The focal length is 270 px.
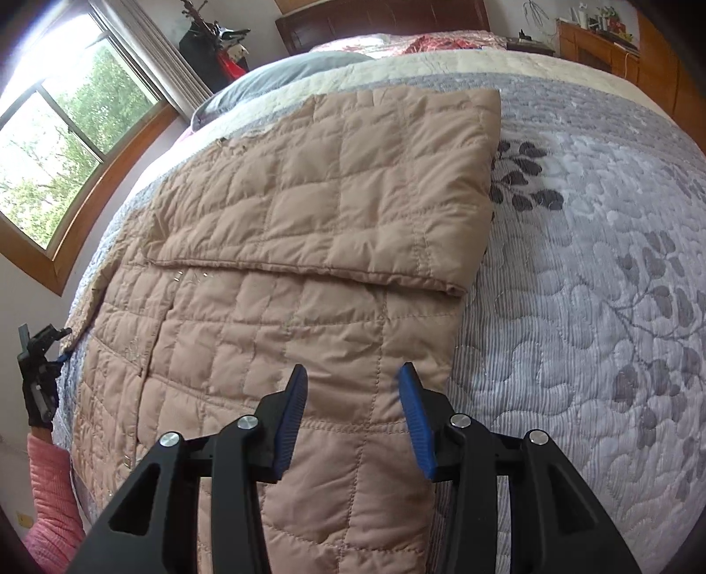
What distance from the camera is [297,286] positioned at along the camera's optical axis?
158 mm

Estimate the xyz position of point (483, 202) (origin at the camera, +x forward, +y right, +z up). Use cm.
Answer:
(12.8, 7.1, 5.3)

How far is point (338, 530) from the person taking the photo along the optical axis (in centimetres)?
9.2

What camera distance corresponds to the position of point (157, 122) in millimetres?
1191

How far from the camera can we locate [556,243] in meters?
0.132

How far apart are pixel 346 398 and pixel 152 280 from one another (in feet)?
0.836

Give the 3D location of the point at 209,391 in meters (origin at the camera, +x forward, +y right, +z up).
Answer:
(0.148, -0.092, -0.058)

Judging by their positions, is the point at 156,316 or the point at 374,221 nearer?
the point at 374,221

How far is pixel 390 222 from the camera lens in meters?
0.139

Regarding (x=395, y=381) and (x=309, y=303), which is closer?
(x=395, y=381)

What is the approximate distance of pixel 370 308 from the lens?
0.137 metres

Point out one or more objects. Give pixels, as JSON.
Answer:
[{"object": "bed", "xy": [596, 274]}, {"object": "pink-sleeved forearm", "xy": [51, 499]}]

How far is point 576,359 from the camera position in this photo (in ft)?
0.342

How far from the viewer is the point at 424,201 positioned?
0.135 meters

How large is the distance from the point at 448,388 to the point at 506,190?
5.56 inches

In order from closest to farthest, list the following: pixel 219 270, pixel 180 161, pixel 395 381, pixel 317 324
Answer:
pixel 395 381
pixel 317 324
pixel 219 270
pixel 180 161

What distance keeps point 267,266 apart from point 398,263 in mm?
85

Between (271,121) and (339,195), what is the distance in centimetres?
29.8
